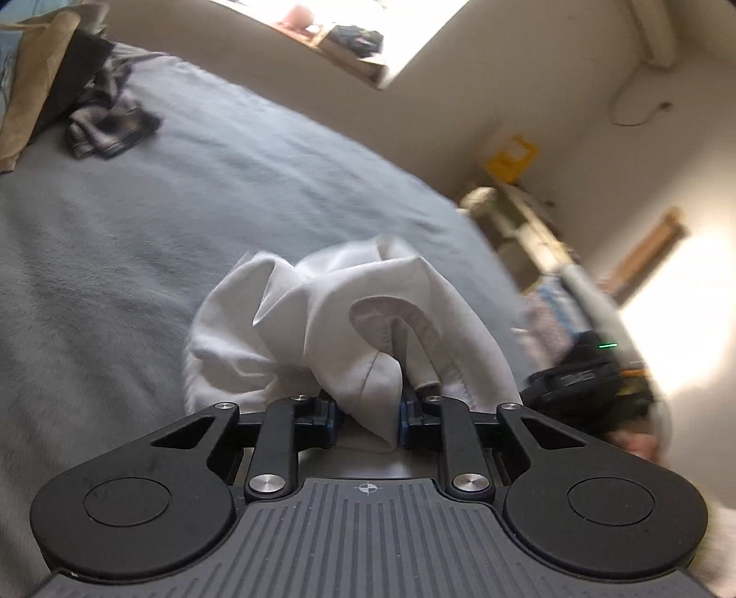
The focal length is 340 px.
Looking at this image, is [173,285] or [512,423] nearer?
[512,423]

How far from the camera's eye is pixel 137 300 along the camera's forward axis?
0.716 ft

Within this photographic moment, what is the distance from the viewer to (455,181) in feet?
5.87

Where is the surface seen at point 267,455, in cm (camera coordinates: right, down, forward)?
(-2.4, 3.5, 7.1)

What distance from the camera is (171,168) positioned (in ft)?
1.09

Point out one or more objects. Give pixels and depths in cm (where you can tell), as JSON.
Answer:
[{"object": "crumpled white garment", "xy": [350, 322]}, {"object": "tan pillow", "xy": [32, 83]}, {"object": "dark patterned garment", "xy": [108, 122], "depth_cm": 28.2}, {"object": "grey bed cover", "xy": [138, 221], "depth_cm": 25.9}]

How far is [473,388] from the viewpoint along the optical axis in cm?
12.7

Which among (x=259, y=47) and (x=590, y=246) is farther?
(x=590, y=246)

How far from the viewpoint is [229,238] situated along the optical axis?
0.33m

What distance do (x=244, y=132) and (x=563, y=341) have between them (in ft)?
2.40

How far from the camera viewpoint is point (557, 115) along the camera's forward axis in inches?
61.64

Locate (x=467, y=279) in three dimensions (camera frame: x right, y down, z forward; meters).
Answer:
(0.203, -0.053, 0.721)

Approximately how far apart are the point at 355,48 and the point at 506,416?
1734mm

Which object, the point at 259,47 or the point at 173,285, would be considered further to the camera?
the point at 259,47

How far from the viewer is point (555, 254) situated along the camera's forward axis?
4.430ft

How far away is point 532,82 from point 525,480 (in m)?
1.99

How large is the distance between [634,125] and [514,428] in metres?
2.32

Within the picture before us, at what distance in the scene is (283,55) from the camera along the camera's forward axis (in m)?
1.10
